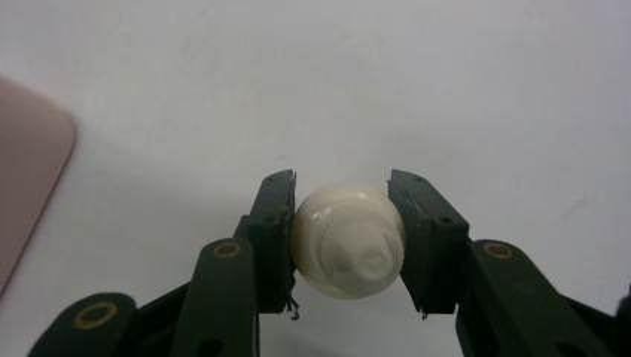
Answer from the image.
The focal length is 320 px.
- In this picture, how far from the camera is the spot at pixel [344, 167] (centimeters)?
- It's 16.8 cm away.
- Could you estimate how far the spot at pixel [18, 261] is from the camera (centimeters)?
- 16.3 cm, roughly.
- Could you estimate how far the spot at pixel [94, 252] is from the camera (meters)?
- Maybe 0.164 m.
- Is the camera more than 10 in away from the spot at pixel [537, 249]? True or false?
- False
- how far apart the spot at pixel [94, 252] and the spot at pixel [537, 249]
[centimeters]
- Looks like 22.5 cm.
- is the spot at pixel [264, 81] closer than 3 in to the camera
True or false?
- False
